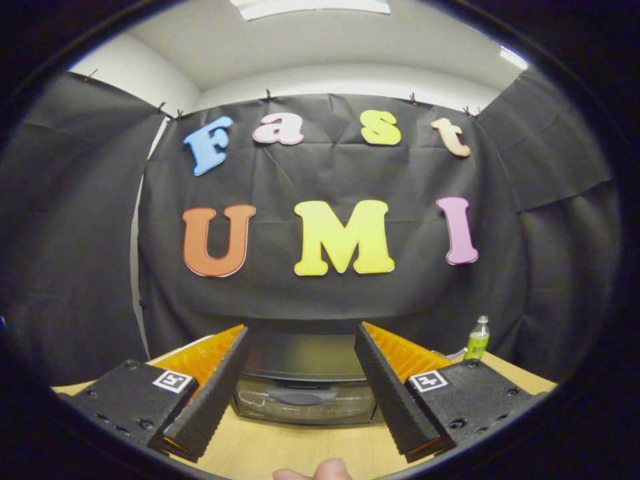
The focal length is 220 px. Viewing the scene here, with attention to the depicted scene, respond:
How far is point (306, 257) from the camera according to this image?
69.7 cm

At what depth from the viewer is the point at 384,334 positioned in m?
0.122

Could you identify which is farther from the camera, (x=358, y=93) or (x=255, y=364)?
(x=358, y=93)

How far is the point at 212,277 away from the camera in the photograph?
66.4 cm

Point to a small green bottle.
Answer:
[478,339]

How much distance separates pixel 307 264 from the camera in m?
0.691

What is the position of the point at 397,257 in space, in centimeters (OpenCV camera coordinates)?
(26.5, 6.6, 70.2)

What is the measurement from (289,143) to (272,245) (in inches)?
19.39

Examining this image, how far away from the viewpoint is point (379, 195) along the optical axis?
0.772 m

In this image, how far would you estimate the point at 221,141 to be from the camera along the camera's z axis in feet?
2.620

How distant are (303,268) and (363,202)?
1.125ft

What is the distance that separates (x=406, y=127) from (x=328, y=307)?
992 mm

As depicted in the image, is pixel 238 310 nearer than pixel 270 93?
Yes

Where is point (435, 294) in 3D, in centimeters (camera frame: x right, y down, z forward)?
(40.7, 21.5, 65.2)

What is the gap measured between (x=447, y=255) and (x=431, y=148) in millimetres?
570

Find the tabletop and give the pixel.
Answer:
[286,447]

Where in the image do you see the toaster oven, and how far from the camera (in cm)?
(305, 383), 25.7 cm

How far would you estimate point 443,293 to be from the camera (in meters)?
0.655

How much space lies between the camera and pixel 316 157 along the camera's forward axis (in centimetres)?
79.6
